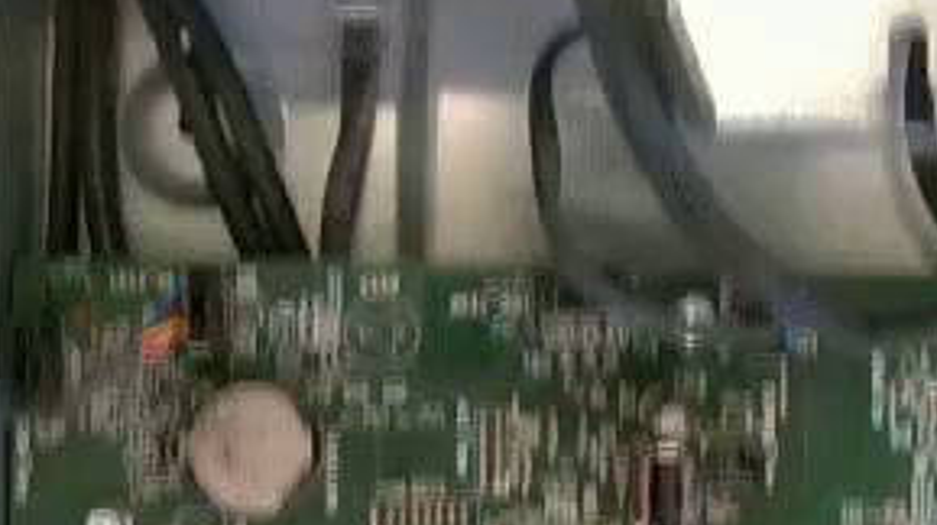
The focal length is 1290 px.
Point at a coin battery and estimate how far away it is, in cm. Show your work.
Pixel: (244, 442)
Endpoints: (249, 380), (249, 516)
Apparent size = 516 - 380 = 136 px
Actual size ≈ 2.2 cm
Distance = focal length · actual size / apparent size = 1290 · 2.2 / 136 = 20.9 cm
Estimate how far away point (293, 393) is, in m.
0.209
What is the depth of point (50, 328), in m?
0.207
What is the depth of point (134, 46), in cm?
22.3
